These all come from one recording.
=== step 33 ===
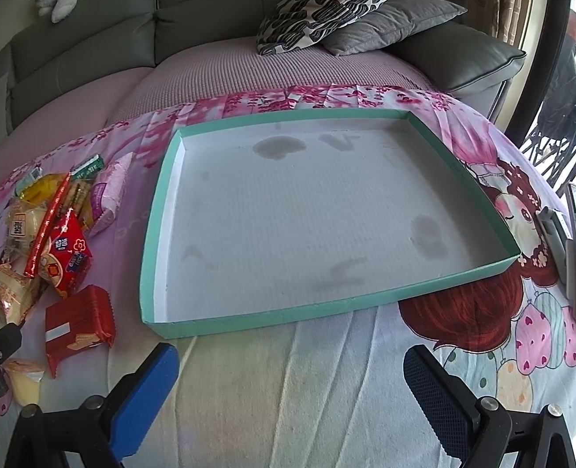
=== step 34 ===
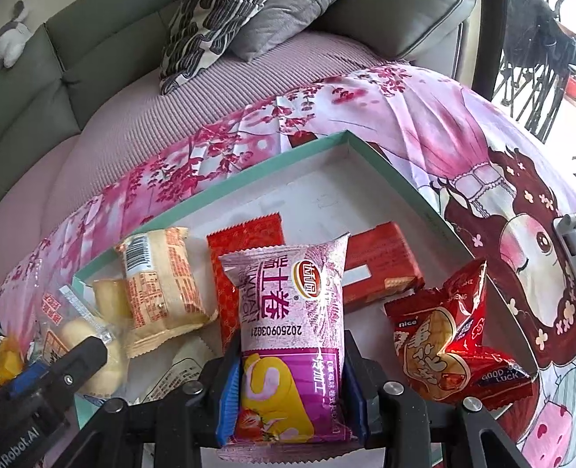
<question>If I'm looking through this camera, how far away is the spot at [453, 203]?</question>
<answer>About 18.7 centimetres.</answer>
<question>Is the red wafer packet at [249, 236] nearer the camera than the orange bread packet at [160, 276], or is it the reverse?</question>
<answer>The orange bread packet.</answer>
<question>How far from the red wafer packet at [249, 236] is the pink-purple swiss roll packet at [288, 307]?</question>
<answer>About 10.8 centimetres.</answer>
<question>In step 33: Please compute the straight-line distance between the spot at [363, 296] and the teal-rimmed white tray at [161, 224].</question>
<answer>About 17.0 centimetres.</answer>
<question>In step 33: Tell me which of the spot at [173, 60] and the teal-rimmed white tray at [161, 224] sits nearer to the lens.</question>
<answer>The teal-rimmed white tray at [161, 224].</answer>
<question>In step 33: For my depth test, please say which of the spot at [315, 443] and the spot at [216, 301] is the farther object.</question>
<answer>The spot at [216, 301].</answer>
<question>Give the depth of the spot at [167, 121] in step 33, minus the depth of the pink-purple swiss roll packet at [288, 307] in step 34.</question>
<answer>27.3 centimetres.</answer>
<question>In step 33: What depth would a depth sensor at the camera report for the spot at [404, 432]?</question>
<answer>About 12.2 centimetres.</answer>
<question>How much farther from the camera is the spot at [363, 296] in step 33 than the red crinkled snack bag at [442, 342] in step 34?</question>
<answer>6.5 centimetres.</answer>
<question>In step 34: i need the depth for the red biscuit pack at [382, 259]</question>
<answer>About 14.7 centimetres.</answer>
